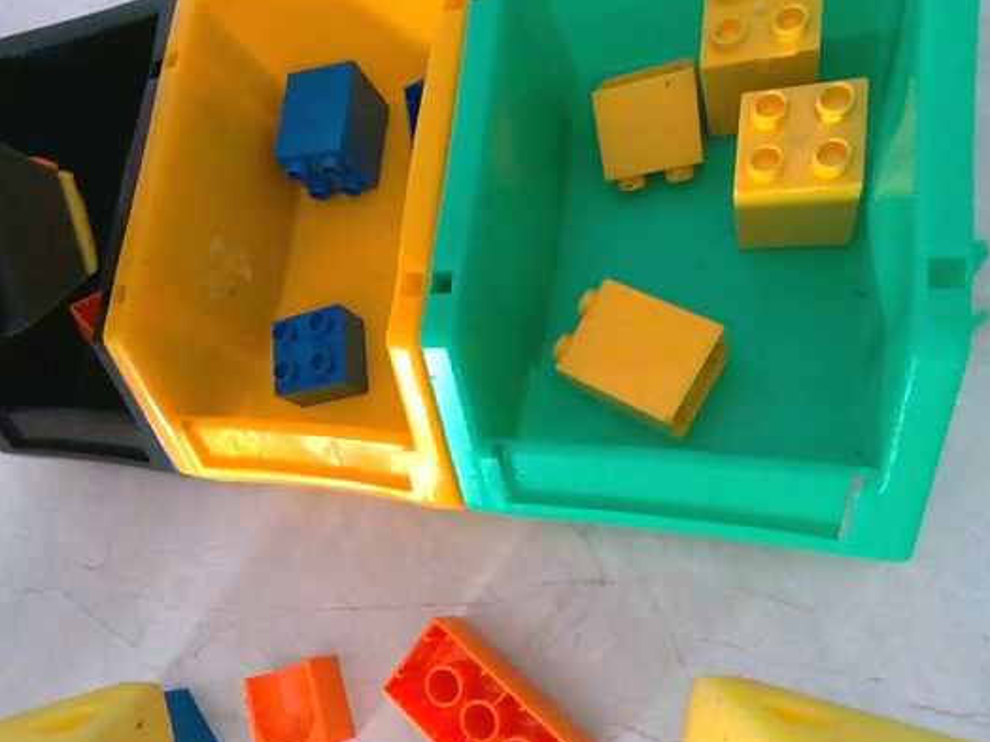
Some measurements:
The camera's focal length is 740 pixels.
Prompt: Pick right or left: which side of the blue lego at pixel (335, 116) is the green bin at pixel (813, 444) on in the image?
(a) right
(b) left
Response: a

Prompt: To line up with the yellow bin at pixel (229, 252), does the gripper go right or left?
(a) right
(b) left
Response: b

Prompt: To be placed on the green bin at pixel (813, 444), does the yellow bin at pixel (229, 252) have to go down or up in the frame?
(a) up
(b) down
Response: b

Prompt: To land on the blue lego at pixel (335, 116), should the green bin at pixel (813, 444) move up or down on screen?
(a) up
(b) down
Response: a

